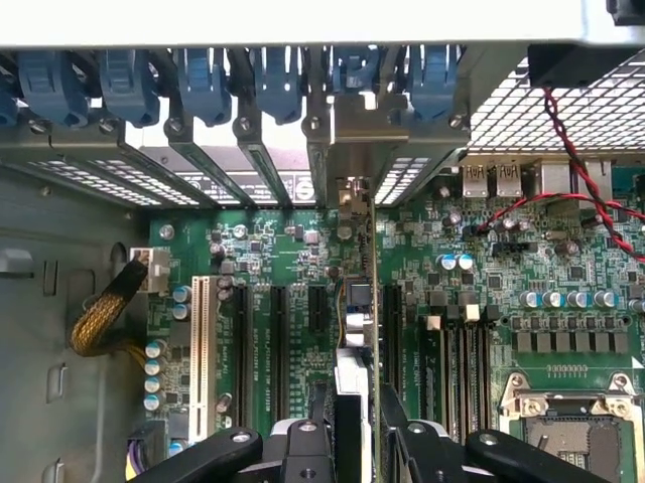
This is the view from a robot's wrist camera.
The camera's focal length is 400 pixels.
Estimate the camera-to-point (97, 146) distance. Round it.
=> 0.12 m.
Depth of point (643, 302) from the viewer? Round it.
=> 0.21 m.
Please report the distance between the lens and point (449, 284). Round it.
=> 0.22 m.
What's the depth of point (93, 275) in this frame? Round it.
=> 0.19 m.
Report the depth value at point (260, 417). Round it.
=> 0.22 m.
